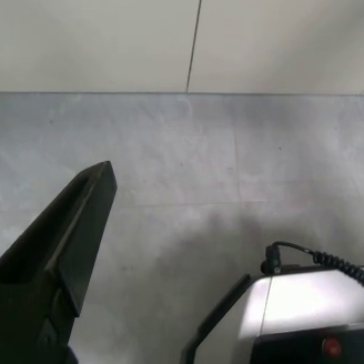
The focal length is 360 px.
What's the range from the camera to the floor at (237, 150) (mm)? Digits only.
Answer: 836
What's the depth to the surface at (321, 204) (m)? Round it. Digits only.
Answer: 0.82
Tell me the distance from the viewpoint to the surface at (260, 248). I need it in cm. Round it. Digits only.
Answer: 79
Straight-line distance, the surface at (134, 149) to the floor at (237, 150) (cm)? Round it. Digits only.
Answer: 23
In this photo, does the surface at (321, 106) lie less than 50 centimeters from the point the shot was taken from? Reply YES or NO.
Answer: NO.
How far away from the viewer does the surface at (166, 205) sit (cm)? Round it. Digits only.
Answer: 80
